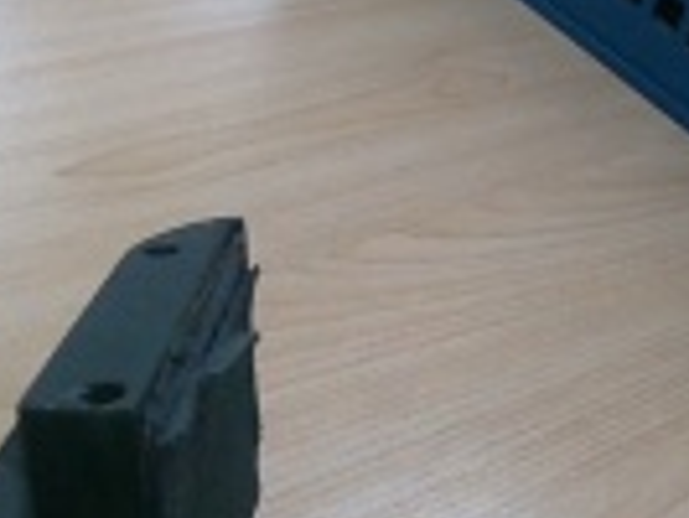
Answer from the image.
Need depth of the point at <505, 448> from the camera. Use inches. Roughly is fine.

Around 10 in.

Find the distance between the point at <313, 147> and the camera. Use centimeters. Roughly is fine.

The point at <313, 147> sits about 33 cm away.

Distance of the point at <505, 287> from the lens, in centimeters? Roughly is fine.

Roughly 30 cm.

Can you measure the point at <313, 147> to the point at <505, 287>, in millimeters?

They're about 71 mm apart.

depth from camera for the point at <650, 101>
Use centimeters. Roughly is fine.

Maybe 39 cm.

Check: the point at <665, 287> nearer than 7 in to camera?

nope

